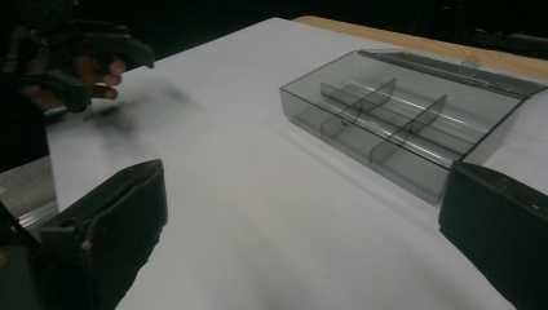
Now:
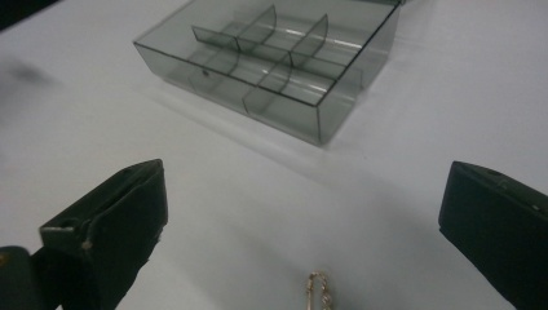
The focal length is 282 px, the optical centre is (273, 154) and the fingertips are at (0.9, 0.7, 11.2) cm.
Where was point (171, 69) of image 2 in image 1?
[298, 113]
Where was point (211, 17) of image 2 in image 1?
[333, 78]
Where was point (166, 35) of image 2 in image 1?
[301, 86]
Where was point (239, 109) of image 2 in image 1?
[360, 157]
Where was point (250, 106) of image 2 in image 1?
[374, 157]
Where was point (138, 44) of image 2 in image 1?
[283, 89]
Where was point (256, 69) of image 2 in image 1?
[375, 127]
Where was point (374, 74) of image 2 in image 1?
[488, 154]
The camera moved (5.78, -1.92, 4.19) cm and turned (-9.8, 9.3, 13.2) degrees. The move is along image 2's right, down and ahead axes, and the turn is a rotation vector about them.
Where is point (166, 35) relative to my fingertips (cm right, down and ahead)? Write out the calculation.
Same point in image 1: (301, 86)
Lens distortion: small
Corrected for the turn = (301, 86) rotated by (9.8, -9.3, -13.2) degrees = (233, 33)
Parallax in x = 233 - 166 = 67 px
Pixels from centre = 233 - 273 = -40 px
Depth = (focal length · move right - pixels from centre · move ahead) / parallax = (282 · 5.78 - (-40) · 4.19) / 67 = (1629.96 - (-167.6)) / 67 = 1797.56 / 67 = 26.8 cm
Right of the camera ≈ -10.3 cm
Down from the camera ≈ -11.5 cm
From the fingertips = (right, down, depth) - fingertips = (-10.3, -11.5, 26.8) - (0.9, 0.7, 11.2) = (-11.2, -12.2, 15.6) cm
Is that point where the fingertips would close? no
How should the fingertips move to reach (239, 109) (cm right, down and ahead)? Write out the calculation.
Same point in image 1: (360, 157)
Lens distortion: small
Corrected for the turn = (360, 157) rotated by (9.8, -9.3, -13.2) degrees = (306, 95)
Parallax in x = 306 - 239 = 67 px
Pixels from centre = 306 - 273 = 33 px
Depth = (focal length · move right - pixels from centre · move ahead) / parallax = (282 · 5.78 - 33 · 4.19) / 67 = (1629.96 - 138.27) / 67 = 1491.69 / 67 = 22.3 cm
Right of the camera = (x - centre x) · depth / focal length = (239 - 273) · 22.3 / 282 = -2.7 cm
Down from the camera = (y - centre y) · depth / focal length = (109 - 154) · 22.3 / 282 = -3.6 cm
From the fingertips = (right, down, depth) - fingertips = (-2.7, -3.6, 22.3) - (0.9, 0.7, 11.2) = (-3.6, -4.3, 11.1) cm
Is that point where the fingertips would close? no
